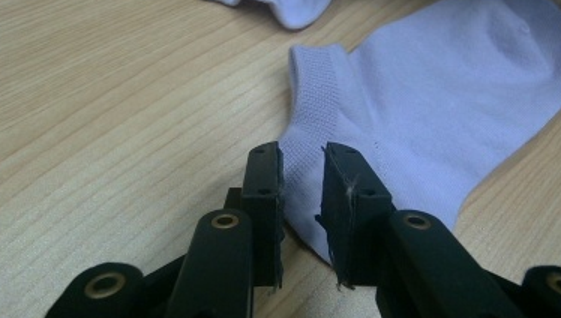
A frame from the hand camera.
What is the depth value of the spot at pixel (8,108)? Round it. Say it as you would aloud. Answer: Twelve centimetres
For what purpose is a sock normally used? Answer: It is worn on the foot for warmth and comfort.
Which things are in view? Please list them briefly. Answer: Gripper, sock, part of another fabric item, wooden surface.
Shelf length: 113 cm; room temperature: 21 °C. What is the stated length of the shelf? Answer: The stated length of the shelf is 113 cm.
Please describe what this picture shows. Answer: A black two-fingered gripper is positioned over a pale lavender garment lying on a light wood-grain surface, with part of another pale fabric item visible at the top edge.
